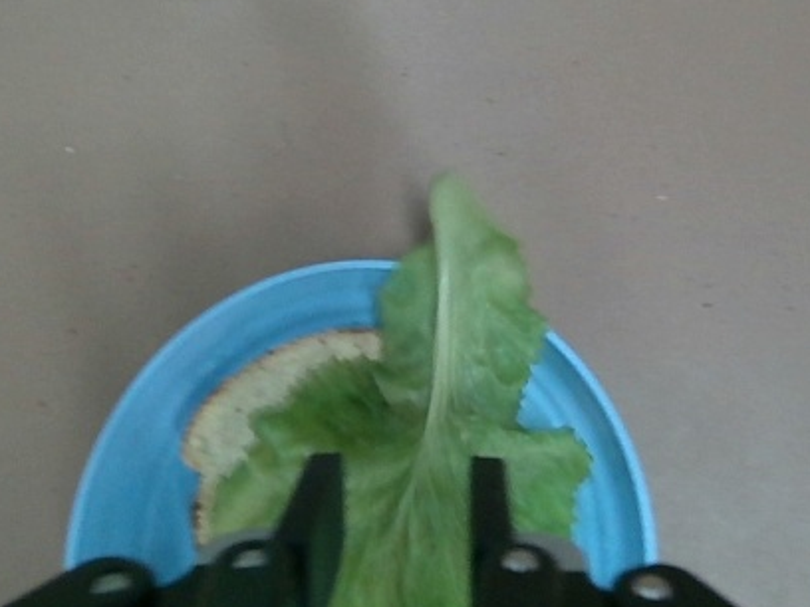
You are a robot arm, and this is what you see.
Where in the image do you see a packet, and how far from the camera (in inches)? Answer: no packet visible
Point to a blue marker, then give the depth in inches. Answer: blue marker not visible
